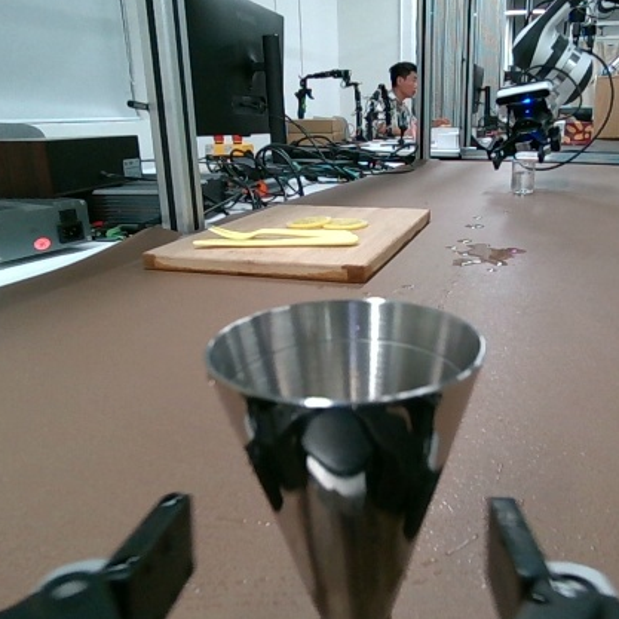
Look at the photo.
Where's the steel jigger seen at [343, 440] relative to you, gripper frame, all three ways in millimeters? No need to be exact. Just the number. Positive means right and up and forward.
(5, 47, -75)
